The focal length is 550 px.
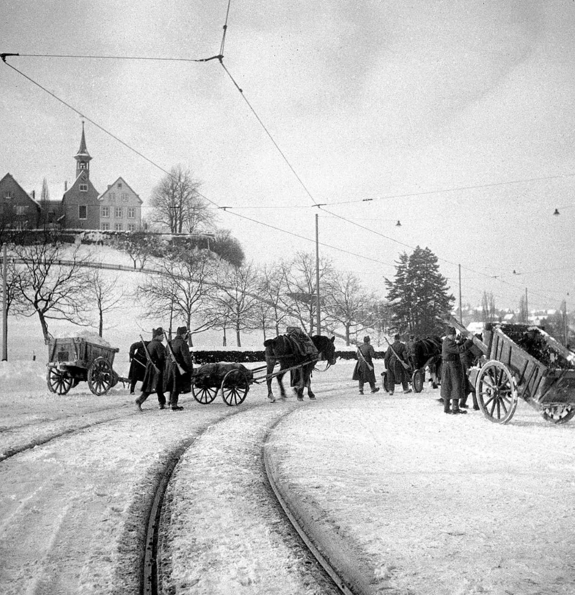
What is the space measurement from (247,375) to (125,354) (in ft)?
108

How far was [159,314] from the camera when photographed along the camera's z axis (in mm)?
51963

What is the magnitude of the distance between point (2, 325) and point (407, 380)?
3740 centimetres

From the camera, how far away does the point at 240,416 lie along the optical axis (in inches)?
449

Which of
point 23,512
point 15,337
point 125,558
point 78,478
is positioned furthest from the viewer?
point 15,337

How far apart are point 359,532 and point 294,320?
52953mm

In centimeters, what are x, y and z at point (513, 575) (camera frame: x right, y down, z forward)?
(143, 176, 345)

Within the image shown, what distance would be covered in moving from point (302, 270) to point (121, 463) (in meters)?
53.2

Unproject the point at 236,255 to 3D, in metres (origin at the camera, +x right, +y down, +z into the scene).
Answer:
(-6.86, -5.66, 73.38)

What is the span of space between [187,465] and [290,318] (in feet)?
167

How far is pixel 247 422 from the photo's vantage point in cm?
1033

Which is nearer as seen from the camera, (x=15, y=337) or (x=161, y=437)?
(x=161, y=437)

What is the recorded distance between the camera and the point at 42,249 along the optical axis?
39.1 metres

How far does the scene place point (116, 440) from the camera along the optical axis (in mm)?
8106

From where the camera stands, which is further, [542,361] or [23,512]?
[542,361]

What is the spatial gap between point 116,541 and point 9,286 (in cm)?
3297

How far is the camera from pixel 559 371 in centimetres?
891

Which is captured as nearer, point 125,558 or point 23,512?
point 125,558

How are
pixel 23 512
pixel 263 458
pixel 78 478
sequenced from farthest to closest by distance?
pixel 263 458, pixel 78 478, pixel 23 512

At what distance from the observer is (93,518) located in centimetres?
456

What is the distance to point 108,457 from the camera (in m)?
6.85

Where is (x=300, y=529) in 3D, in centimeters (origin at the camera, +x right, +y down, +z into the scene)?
(10, 185, 437)

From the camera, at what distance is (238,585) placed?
10.9 feet
